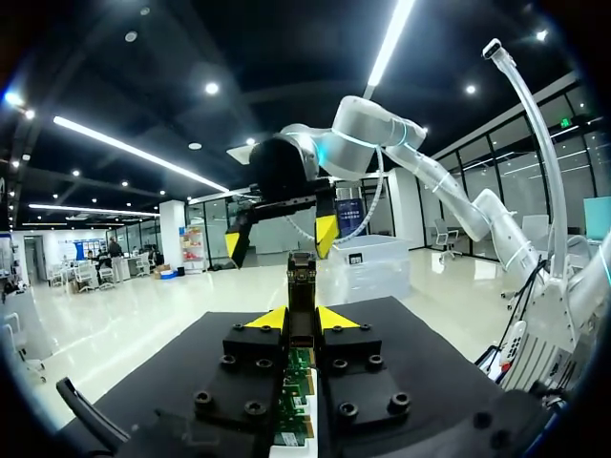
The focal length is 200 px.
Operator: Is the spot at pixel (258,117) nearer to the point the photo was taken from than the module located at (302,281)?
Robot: Nope.
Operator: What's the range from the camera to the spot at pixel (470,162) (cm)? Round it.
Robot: Around 307 centimetres.
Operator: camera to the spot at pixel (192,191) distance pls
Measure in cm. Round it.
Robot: Around 520 centimetres.
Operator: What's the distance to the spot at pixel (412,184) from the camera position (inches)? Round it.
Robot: Around 202 inches.
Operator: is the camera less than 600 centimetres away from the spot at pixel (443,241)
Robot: Yep.
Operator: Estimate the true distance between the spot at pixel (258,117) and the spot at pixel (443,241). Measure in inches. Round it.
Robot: Around 195 inches.
